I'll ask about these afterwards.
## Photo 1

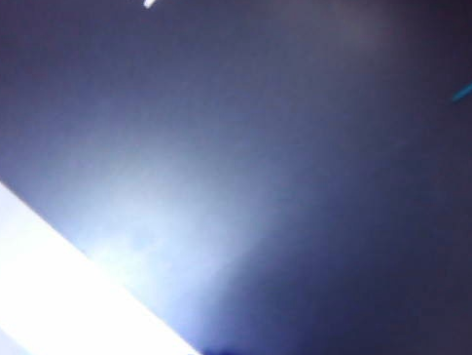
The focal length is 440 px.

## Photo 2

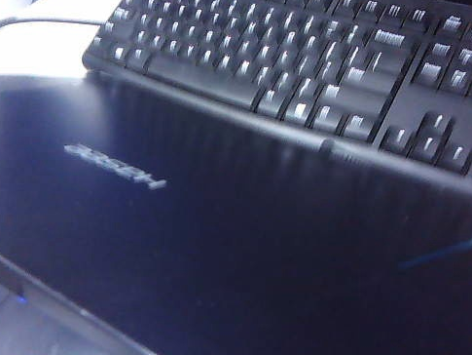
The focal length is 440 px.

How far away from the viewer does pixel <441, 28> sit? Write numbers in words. thirty-three centimetres
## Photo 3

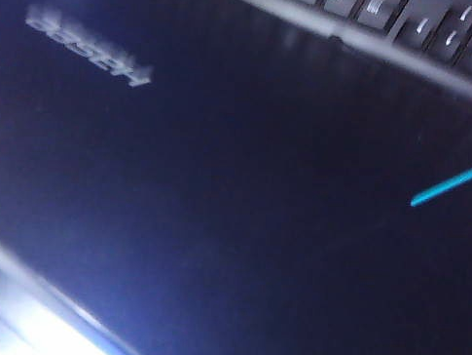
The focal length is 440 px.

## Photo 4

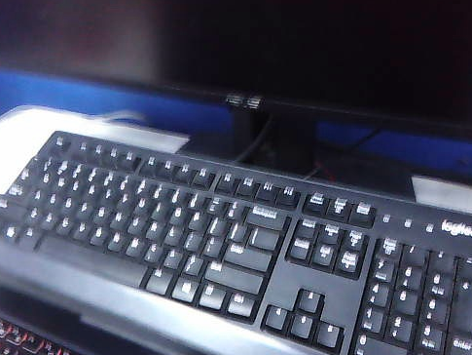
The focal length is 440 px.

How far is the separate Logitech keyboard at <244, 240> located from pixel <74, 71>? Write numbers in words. twenty centimetres
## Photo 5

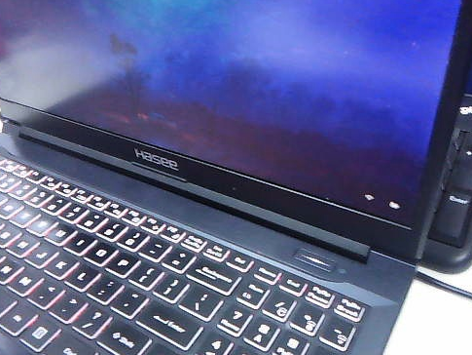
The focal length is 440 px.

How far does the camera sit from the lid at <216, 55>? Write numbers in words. twenty-three centimetres
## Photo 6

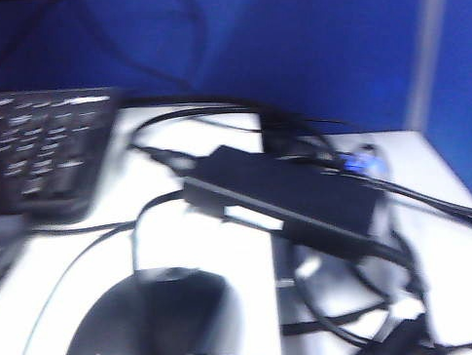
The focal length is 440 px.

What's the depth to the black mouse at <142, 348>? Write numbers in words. seventeen centimetres
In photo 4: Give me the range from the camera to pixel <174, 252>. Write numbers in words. thirty-seven centimetres
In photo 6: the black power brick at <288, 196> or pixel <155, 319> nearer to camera pixel <155, 319>
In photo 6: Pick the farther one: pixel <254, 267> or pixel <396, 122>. pixel <396, 122>
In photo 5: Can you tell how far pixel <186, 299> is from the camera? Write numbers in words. twenty-four centimetres
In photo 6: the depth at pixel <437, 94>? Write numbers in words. forty-nine centimetres
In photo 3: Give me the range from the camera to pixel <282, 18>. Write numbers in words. twenty-nine centimetres
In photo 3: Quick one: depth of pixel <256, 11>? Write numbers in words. thirty centimetres
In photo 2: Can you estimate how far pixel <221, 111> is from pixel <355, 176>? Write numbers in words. thirteen centimetres
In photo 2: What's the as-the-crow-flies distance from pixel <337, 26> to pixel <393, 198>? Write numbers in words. seventeen centimetres
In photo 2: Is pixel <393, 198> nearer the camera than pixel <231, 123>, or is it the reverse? pixel <393, 198>
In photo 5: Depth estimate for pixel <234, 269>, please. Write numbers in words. twenty-five centimetres
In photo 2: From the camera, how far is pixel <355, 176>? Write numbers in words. twenty-eight centimetres
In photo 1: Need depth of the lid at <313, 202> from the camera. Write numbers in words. eleven centimetres
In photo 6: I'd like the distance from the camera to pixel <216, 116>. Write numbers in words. forty-seven centimetres
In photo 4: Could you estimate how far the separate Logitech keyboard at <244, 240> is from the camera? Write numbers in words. thirty-six centimetres
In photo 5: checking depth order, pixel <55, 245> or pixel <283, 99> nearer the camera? pixel <283, 99>
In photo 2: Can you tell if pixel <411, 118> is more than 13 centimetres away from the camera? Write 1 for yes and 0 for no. 1
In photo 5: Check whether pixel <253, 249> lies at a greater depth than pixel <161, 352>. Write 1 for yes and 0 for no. 1
